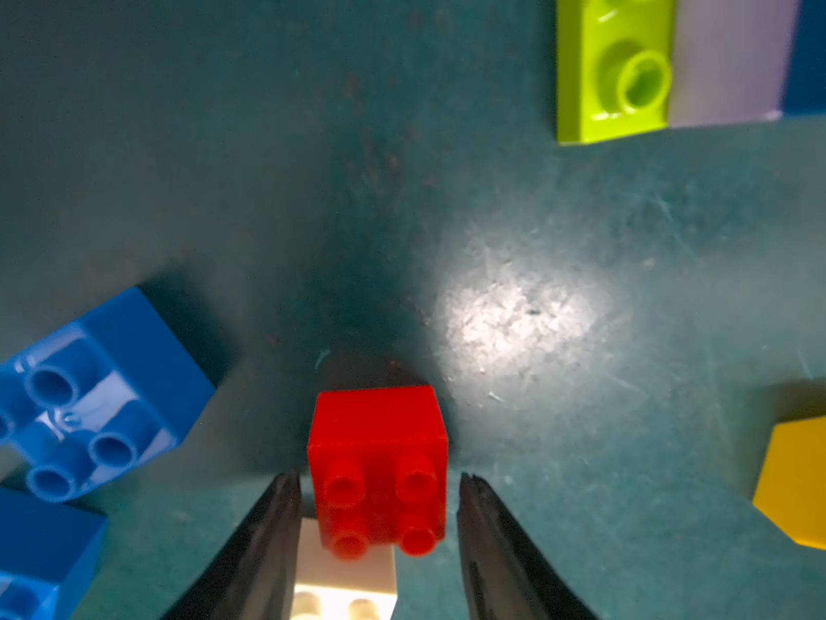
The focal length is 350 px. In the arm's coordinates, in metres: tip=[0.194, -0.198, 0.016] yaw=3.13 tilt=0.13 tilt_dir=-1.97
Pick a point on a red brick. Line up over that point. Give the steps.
Red brick: pixel (378, 471)
Going straight down, the gripper lands at: (381, 498)
Gap right in the picture ≈ -0.001 m
Gap up in the picture ≈ 0.021 m
Picture right, in the arm's axes = (cos(yaw), sin(yaw)) = (cos(3.13), sin(3.13)) = (-1.000, 0.012)
Picture up, in the arm's axes = (-sin(yaw), cos(yaw)) = (-0.012, -1.000)
Move = gap right × picture right + gap up × picture up = -0.001 × (-1.000, 0.012) + 0.021 × (-0.012, -1.000) = (0.001, -0.021) m
Target = tip + move = (0.194, -0.198) + (0.001, -0.021) = (0.195, -0.219) m
Length of the move = √(0.001² + (-0.021)²) = 0.021 m
Lined up before moving (within 0.02 m)? 0.021 ≥ 0.02, so no
